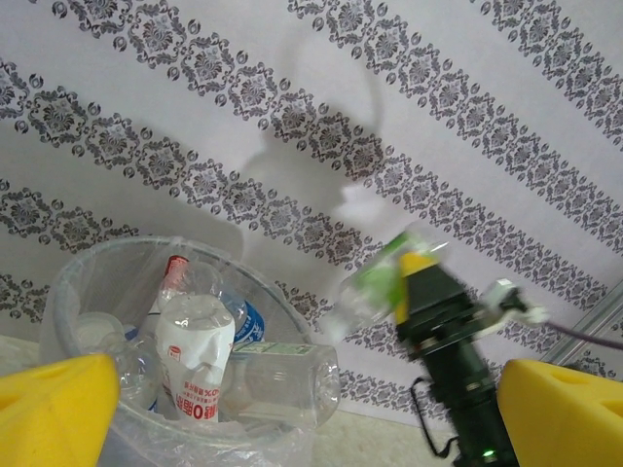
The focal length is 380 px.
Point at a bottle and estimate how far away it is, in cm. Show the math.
Position in the image: (275, 381)
Endpoints: (278, 421), (283, 343)
Apparent span = sqrt((283 - 278)^2 + (421 - 343)^2) = 78 px
Physical span ≈ 6.3 cm
Distance from the camera = focal length * physical span / apparent span = 380 * 6.3 / 78 = 30.7 cm
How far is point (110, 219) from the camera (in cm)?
50.4
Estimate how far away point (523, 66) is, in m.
0.538
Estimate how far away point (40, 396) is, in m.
0.070
